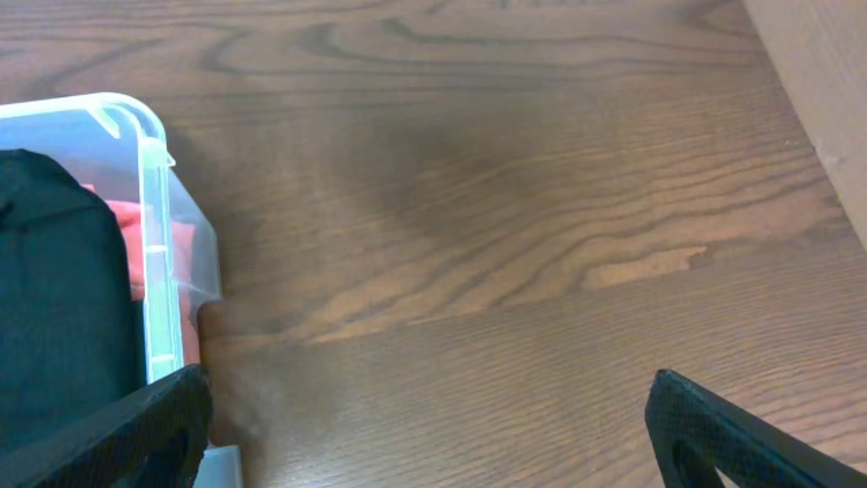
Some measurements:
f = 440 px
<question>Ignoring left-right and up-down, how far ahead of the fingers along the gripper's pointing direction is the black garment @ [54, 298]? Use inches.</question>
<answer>4.5 in</answer>
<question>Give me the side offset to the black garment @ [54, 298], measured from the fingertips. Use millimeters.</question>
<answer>Left: 189 mm</answer>
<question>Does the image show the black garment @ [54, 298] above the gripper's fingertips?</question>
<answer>Yes</answer>
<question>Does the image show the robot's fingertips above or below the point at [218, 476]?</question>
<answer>Above</answer>
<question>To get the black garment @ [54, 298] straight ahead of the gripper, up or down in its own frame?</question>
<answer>Down</answer>
